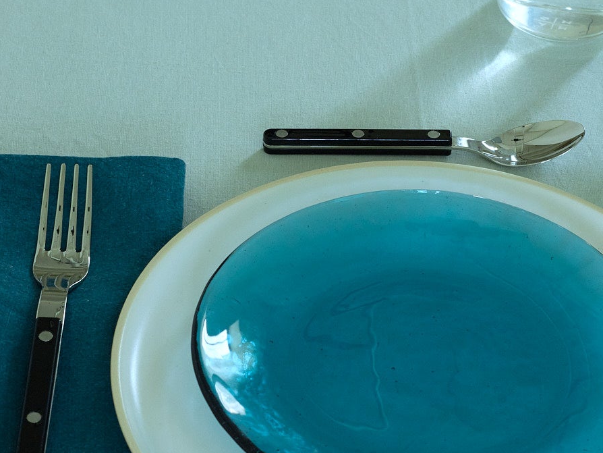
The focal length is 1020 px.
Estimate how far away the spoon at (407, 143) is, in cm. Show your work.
Edge pixels: (264, 151), (581, 141)
Physical span across the view ≈ 22.9 cm
Apparent span = √((581 - 264)² + (151 - 141)²) = 317 px
Distance = focal length × physical span / apparent span = 1020 × 22.9 / 317 = 73.7 cm
